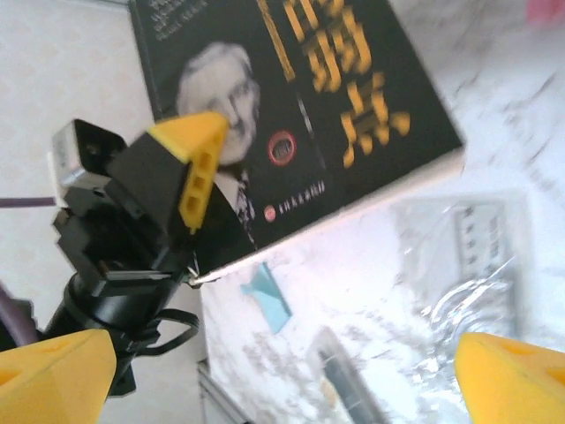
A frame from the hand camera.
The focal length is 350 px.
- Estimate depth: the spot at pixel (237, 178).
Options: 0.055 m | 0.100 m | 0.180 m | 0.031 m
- 0.180 m
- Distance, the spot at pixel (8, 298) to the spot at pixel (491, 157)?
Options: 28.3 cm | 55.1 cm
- 28.3 cm
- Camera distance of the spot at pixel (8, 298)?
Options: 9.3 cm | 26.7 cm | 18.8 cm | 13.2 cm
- 18.8 cm
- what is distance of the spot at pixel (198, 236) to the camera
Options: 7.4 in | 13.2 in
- 7.4 in
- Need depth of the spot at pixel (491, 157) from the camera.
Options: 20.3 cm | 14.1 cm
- 20.3 cm
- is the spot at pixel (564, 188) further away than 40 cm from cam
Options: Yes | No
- No
